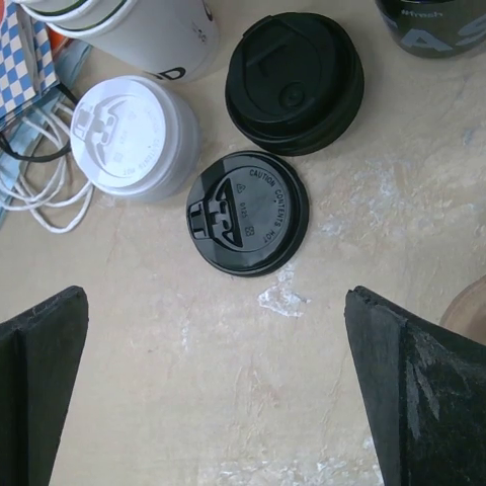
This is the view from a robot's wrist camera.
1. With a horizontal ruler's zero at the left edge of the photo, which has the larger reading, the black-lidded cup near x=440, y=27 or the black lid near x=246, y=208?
the black-lidded cup
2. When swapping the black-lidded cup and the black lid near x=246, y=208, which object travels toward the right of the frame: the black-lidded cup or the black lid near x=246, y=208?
the black lid
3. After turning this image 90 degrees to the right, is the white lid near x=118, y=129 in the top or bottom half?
top
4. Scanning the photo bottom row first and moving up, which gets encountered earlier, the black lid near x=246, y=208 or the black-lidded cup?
the black lid
